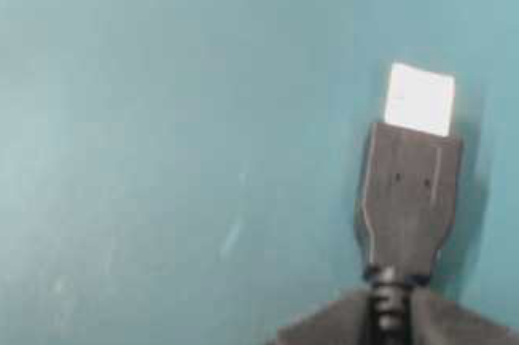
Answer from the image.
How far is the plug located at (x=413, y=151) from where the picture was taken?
163 mm

